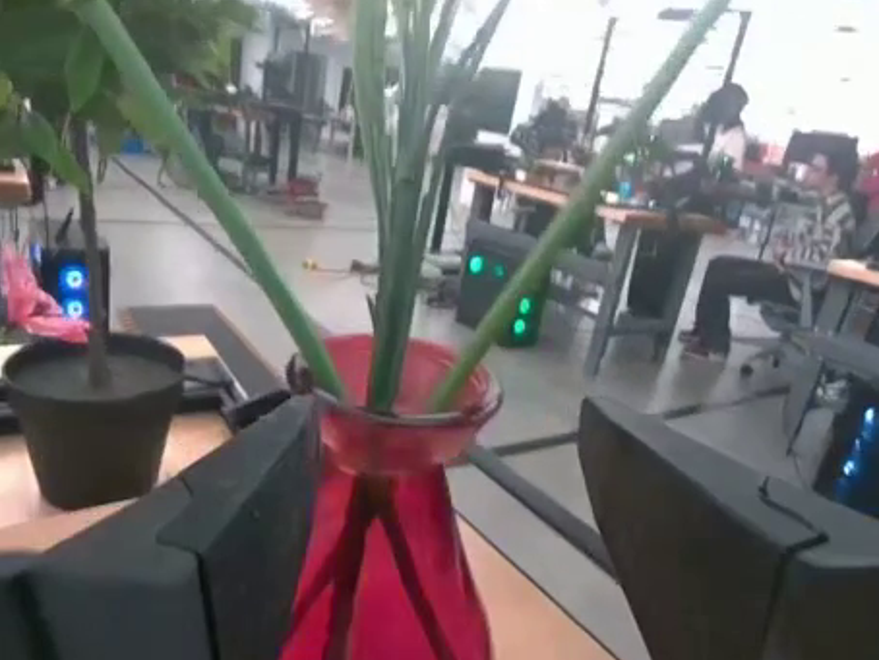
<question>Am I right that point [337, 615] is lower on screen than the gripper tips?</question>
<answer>yes</answer>
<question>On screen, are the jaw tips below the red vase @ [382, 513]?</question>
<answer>no</answer>
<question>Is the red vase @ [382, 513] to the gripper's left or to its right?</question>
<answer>left</answer>
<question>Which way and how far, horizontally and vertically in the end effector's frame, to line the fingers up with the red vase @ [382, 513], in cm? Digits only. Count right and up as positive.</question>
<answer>(-1.4, -2.9)</answer>
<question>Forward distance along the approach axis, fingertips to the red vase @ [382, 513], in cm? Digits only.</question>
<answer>1.5</answer>
